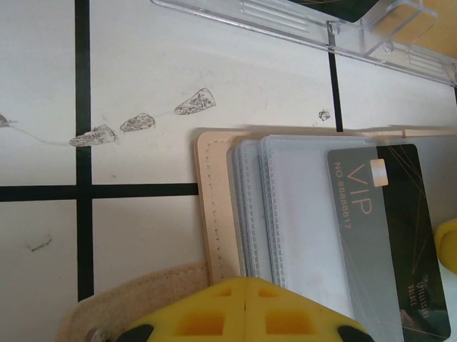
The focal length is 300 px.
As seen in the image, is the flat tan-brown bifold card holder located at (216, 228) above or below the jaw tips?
above
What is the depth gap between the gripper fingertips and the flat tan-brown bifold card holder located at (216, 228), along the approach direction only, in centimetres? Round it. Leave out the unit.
1
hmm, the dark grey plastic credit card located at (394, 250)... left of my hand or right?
right
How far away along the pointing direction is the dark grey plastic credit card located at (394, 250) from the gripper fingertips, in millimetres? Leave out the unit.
28
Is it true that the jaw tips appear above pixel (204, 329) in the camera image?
yes
